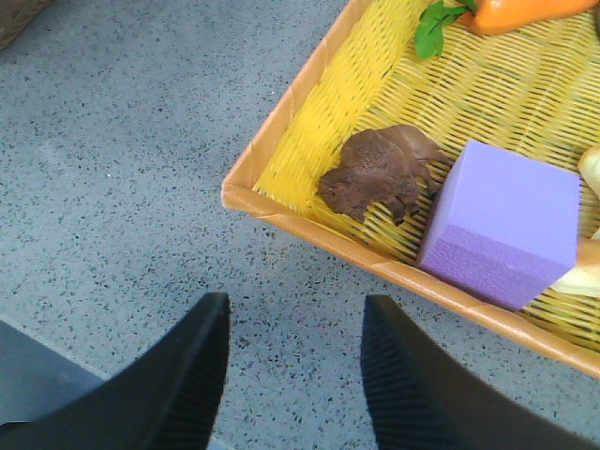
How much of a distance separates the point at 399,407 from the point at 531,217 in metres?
0.17

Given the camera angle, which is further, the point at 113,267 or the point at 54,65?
the point at 54,65

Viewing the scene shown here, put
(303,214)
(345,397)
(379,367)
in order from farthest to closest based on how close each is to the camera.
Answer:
(303,214)
(345,397)
(379,367)

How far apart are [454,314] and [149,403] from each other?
9.42 inches

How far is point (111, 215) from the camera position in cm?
29.9

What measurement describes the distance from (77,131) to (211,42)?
0.12 m

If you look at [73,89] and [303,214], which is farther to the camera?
[73,89]

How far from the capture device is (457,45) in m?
0.36

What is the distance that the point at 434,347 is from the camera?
89mm

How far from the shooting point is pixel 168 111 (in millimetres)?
334

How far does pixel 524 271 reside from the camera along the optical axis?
226 millimetres

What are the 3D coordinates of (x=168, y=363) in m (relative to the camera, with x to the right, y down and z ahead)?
(-0.022, 0.025, 0.079)

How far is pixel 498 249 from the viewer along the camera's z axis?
8.81 inches

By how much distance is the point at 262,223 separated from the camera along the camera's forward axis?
0.976 ft

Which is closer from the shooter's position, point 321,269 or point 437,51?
point 321,269

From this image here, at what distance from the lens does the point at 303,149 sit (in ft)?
0.87

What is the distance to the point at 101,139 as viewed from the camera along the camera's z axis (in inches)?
12.70

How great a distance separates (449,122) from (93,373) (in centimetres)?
27.8

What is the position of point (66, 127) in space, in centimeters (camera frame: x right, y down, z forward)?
(-16.1, -6.1, 32.5)

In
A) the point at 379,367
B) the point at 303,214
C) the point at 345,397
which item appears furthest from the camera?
the point at 303,214

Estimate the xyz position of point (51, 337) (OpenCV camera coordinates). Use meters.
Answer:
(-0.140, 0.070, 0.266)

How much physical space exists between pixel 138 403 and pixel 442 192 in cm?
23.4
